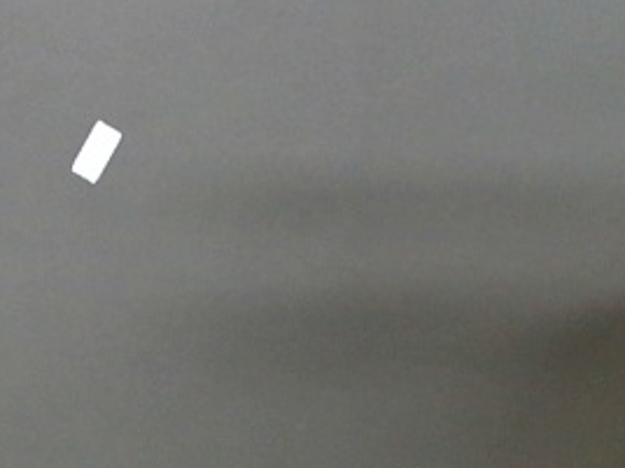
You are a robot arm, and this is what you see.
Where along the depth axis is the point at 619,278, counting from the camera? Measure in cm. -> 62.0 cm
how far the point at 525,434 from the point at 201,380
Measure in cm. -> 22.7 cm
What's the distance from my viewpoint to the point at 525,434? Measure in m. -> 0.653 m
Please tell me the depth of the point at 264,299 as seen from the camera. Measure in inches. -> 23.3 in
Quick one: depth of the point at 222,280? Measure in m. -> 0.584 m
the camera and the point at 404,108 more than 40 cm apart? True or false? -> true
